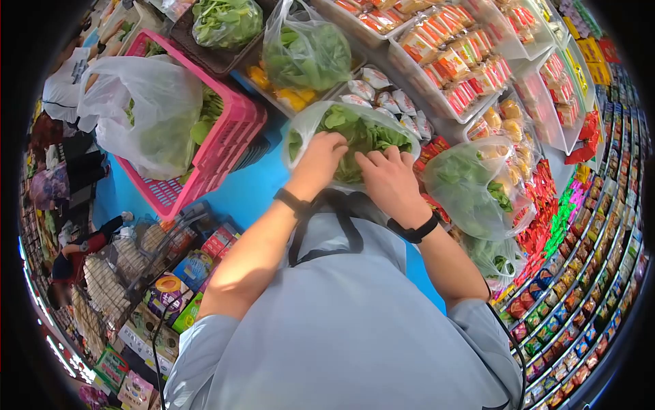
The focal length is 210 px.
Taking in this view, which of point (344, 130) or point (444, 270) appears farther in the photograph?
point (344, 130)

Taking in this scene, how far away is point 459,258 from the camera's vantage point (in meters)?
0.347

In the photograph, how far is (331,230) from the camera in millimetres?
483

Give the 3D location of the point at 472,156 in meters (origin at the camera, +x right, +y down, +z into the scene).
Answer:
(0.290, -0.112, 0.376)

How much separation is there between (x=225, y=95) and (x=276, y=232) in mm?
332

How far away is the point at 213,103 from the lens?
0.529 m

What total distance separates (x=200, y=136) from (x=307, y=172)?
393 mm

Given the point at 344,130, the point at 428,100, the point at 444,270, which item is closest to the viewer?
the point at 444,270

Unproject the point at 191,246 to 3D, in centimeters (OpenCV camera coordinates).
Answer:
(-120.7, 31.4, 140.7)

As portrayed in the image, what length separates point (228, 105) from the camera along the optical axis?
38.4cm

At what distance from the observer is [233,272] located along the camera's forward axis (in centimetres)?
31.1

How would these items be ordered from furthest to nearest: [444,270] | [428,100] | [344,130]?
1. [428,100]
2. [344,130]
3. [444,270]

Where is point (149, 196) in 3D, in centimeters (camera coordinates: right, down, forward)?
(-57.7, -3.7, 44.9)

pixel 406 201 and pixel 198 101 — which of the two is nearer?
pixel 406 201

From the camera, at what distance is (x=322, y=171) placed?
38.1cm

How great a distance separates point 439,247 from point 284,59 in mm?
500

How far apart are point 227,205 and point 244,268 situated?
1.345 m

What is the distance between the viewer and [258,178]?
1.625 m

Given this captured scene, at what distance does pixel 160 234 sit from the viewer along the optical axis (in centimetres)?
110.7

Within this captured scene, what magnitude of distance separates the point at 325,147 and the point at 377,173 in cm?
10.6

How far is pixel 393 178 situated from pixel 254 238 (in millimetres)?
263

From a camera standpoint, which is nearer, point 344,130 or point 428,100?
point 344,130

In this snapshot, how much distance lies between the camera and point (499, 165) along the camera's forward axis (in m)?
0.325
